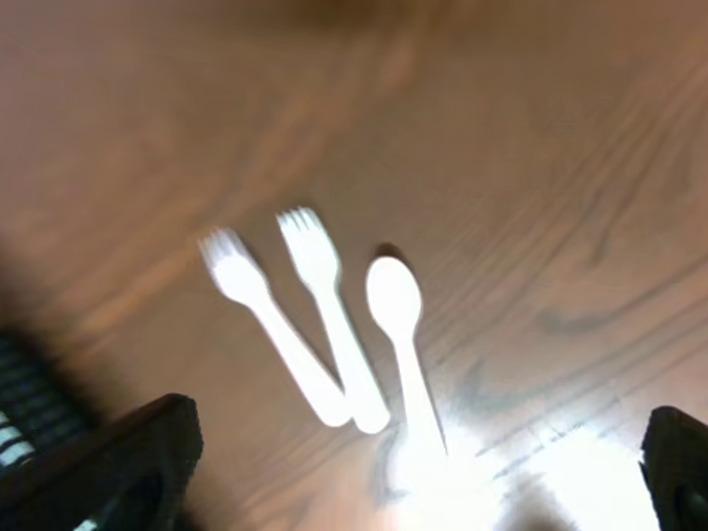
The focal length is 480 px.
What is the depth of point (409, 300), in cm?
32.6
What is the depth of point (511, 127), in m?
0.31
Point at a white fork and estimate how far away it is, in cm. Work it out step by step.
Pixel: (236, 273)
Edge pixels: (209, 236), (340, 424)
Size in the image = sqrt((340 - 209)**2 + (424 - 236)**2) = 229 px
Real size ~ 16.0 cm
Distance = focal length * real size / size in the image = 480 * 16.0 / 229 = 33.5 cm
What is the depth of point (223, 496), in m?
0.35
